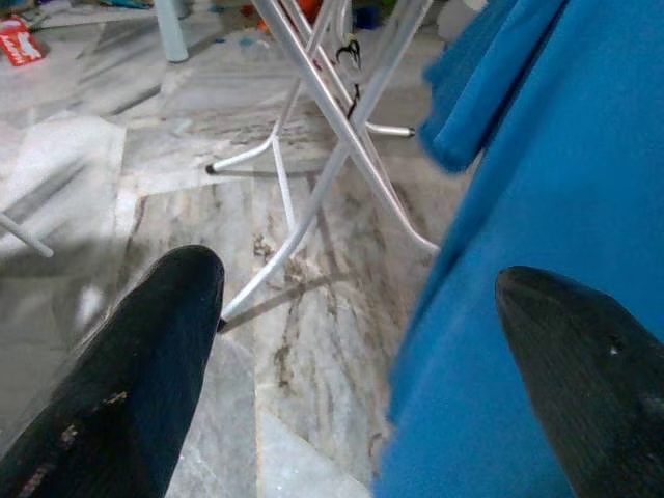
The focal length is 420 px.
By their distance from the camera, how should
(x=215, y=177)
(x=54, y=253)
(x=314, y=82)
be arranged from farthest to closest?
(x=215, y=177), (x=54, y=253), (x=314, y=82)

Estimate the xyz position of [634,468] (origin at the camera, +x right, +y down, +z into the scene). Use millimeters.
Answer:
(43, 31, 60)

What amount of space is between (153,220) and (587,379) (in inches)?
43.44

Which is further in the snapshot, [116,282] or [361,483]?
[116,282]

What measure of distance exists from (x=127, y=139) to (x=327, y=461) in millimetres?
1081

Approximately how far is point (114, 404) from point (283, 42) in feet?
1.787

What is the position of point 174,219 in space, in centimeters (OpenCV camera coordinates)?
(-40.1, -7.4, 104.7)

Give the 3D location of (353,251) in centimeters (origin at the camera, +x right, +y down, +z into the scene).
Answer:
(4.0, 0.6, 97.6)

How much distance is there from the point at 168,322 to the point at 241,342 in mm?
801

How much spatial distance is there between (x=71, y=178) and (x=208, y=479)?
905 millimetres

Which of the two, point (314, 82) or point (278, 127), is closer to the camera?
point (314, 82)

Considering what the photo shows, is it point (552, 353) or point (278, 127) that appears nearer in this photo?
point (552, 353)

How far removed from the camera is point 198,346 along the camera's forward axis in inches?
3.23

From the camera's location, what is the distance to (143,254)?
978mm

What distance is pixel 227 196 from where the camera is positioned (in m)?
1.097

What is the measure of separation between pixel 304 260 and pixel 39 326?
562mm

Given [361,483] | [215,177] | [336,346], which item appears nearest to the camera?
[361,483]

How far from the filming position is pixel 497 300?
0.322ft

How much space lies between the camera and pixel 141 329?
6.6cm

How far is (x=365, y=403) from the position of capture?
75.9 centimetres

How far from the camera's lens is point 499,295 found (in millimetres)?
97

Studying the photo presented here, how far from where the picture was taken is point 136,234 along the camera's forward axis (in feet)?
3.333

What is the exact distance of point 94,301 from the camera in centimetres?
89.7
